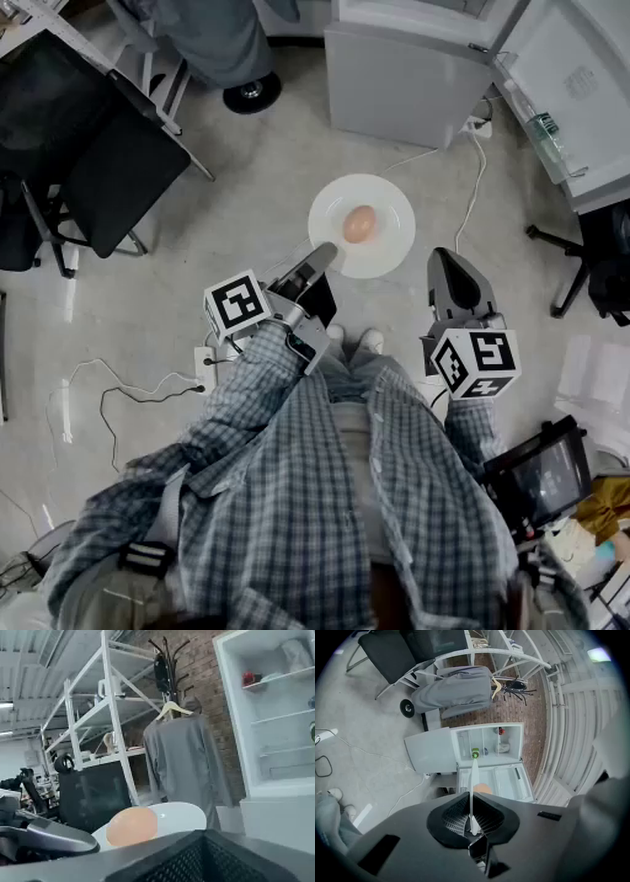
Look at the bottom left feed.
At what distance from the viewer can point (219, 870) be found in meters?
0.084

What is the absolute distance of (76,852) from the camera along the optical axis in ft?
0.569

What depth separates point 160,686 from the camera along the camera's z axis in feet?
3.925

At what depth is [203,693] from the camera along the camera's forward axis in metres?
1.453

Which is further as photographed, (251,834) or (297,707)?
(297,707)

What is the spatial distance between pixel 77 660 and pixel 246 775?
292.9 cm

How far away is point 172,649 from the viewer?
1.616 metres

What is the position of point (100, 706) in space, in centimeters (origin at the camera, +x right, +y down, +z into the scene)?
(-45.6, -38.4, 139.4)

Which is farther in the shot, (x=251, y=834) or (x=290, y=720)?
(x=290, y=720)

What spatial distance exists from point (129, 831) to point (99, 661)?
164.0 centimetres

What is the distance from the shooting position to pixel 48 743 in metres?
3.711

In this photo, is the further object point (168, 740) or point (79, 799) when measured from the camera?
point (79, 799)

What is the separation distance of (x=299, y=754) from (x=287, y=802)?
0.253 m

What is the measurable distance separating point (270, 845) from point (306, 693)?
3.789ft

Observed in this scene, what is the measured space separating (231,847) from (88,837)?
16.2cm

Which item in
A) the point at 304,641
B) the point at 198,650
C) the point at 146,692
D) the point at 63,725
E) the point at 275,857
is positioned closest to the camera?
the point at 275,857

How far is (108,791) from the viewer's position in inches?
53.71

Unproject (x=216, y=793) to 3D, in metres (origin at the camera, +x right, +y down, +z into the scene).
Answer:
(0.357, 0.240, 1.038)

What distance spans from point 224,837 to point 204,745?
3.136 ft

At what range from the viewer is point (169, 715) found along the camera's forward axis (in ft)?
3.775

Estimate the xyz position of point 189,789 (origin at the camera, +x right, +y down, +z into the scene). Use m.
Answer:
(0.196, 0.211, 1.089)

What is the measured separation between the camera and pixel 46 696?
12.434ft

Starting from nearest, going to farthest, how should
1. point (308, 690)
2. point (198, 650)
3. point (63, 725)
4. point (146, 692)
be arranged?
point (308, 690)
point (198, 650)
point (146, 692)
point (63, 725)
